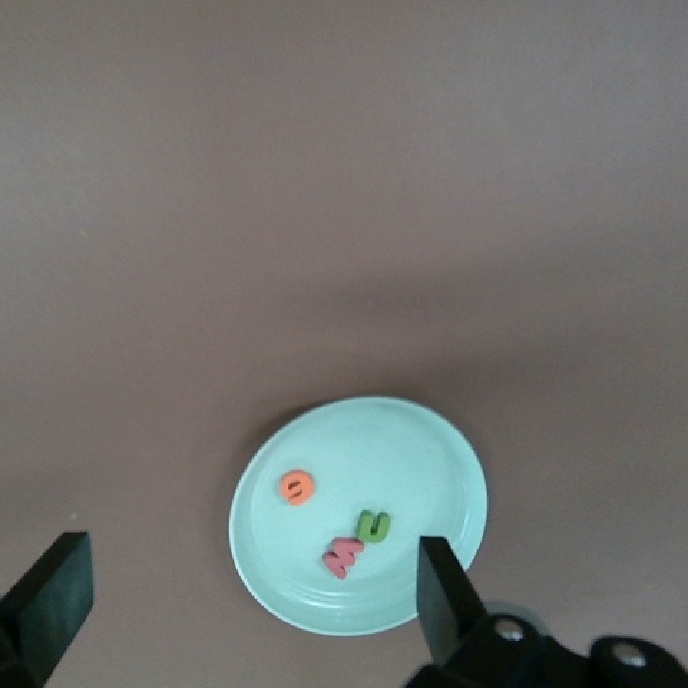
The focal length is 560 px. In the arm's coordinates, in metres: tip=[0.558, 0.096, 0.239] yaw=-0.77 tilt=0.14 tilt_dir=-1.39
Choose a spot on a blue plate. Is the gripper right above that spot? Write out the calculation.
Blue plate: at (376, 455)
Where the gripper would land: (239, 363)
Error right in the image: about 0.102 m
Error up in the image: about -0.075 m
Image right, in the arm's axes = (cos(yaw), sin(yaw)) = (cos(-0.77), sin(-0.77)) = (0.718, -0.696)
Image up, in the arm's axes = (-sin(yaw), cos(yaw)) = (0.696, 0.718)
Move = error right * image right + error up * image up = 0.102 * (0.718, -0.696) + (-0.075) * (0.696, 0.718) = (0.021, -0.125) m
New position = tip + move = (0.558, 0.096) + (0.021, -0.125) = (0.579, -0.029) m
Length of the move = sqrt(0.021^2 + (-0.125)^2) = 0.127 m
Lined up (within 0.02 m)? 0.127 >= 0.02, so no
